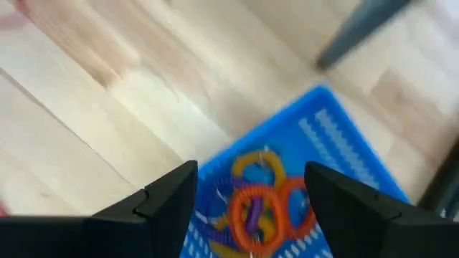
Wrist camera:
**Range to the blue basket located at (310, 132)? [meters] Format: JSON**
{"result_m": 0.212}

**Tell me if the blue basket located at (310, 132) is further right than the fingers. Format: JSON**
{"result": true}

